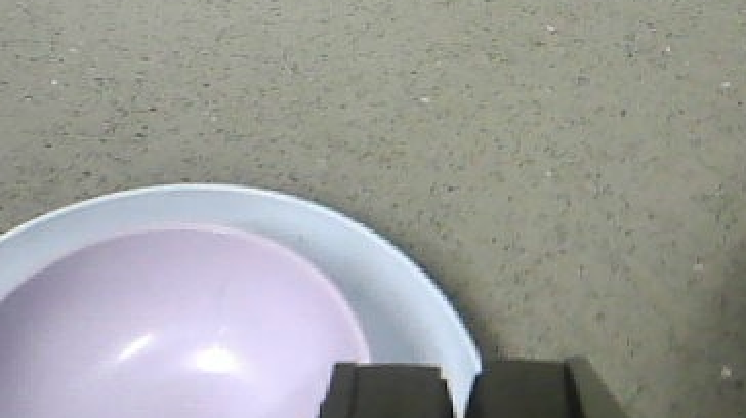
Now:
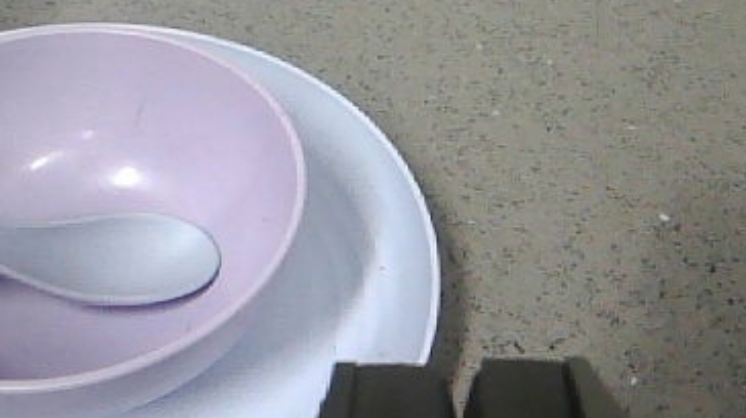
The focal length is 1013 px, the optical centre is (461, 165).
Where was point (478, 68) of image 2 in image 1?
[546, 201]
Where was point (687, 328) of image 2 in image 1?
out of view
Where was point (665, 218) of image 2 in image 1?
[726, 376]
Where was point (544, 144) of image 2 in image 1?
[608, 290]
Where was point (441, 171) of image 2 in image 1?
[507, 322]
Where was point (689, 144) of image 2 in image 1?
out of view
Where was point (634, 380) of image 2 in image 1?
out of view
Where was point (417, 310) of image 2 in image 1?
out of view
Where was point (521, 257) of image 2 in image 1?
out of view
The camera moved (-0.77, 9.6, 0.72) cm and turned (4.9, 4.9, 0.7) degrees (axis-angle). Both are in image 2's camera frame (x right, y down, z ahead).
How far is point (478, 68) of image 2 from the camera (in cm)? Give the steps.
Match in image 1: (546, 201)
Lens distortion: small
Without the rotation = (546, 201) rotated by (-4.9, -4.9, -0.7) degrees = (460, 287)
Disparity in y = 287 - 68 = 219 px
Pixels from centre = 287 - 165 = 122 px
Depth = (focal length × move down - pixels from centre × move ahead) / disparity = (1013 × 9.6 - 122 × 0.72) / 219 = (9724.8 - 87.84) / 219 = 9636.96 / 219 = 44.0 cm
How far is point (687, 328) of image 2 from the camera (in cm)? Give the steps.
Match in image 1: out of view, so can't triangulate
Depth ≈ 35.8 cm
